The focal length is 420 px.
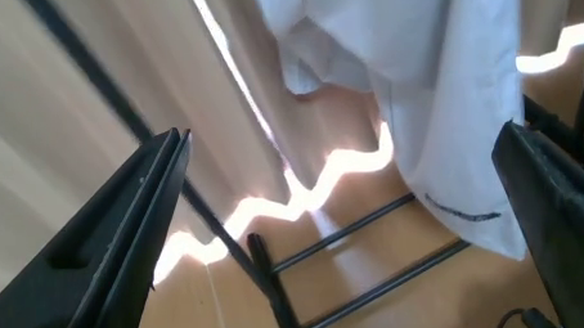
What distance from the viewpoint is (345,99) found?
91.2 centimetres

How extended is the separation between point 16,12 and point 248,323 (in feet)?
2.188

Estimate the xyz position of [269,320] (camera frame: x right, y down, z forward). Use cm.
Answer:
(-4.4, 31.8, 84.8)

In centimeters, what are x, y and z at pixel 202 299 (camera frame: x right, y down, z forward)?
(-19.6, 29.9, 93.3)

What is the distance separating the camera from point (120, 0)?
0.618 m

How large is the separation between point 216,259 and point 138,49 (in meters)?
0.513

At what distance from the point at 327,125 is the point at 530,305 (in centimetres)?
53.6

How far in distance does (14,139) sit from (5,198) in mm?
121

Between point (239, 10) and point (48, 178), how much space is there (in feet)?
1.417

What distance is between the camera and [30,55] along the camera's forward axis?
1.996ft

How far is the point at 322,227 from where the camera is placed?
0.948 meters

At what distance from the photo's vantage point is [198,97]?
768mm

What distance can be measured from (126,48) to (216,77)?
151 mm

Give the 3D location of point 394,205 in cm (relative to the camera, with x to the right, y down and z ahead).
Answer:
(22.9, 9.2, 92.2)

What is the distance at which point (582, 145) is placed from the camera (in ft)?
2.718

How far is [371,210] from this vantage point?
0.939 m

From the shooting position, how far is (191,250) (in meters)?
1.018

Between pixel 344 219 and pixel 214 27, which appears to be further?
pixel 344 219

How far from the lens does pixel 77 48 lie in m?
0.409

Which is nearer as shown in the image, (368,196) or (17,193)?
(17,193)

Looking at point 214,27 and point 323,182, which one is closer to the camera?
point 214,27
